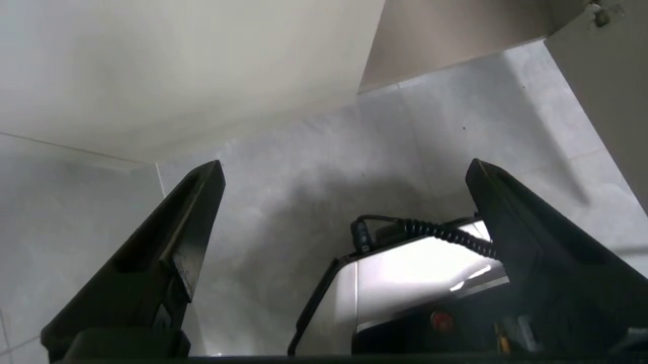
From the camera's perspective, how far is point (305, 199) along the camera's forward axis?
2.320 feet

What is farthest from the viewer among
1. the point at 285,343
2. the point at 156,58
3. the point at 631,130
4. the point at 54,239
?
the point at 285,343

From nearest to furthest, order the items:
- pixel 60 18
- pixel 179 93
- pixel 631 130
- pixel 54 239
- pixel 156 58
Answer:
pixel 60 18 → pixel 156 58 → pixel 179 93 → pixel 54 239 → pixel 631 130

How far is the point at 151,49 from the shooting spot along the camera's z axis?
26.8cm

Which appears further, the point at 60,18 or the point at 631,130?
the point at 631,130

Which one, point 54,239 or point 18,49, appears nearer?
point 18,49

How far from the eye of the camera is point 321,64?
0.404 meters

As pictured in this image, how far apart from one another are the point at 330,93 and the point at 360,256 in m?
0.254

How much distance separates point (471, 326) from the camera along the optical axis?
45.7 cm

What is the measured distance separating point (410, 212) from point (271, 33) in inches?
19.84

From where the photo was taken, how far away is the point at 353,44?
38.2 cm

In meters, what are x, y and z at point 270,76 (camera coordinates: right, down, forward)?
(-0.059, -0.129, 0.389)

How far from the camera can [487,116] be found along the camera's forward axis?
715 millimetres

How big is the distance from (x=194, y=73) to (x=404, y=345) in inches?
17.16

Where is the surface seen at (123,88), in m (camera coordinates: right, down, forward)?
(-0.186, -0.092, 0.310)

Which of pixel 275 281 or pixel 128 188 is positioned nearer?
pixel 128 188

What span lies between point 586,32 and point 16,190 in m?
0.826

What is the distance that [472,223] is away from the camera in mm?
468

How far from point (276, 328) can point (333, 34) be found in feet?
1.911

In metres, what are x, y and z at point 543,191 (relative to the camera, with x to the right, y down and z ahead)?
(0.481, 0.011, 0.708)

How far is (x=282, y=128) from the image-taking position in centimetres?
71.5

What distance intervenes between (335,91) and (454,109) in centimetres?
33.4

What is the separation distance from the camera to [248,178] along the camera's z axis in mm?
708
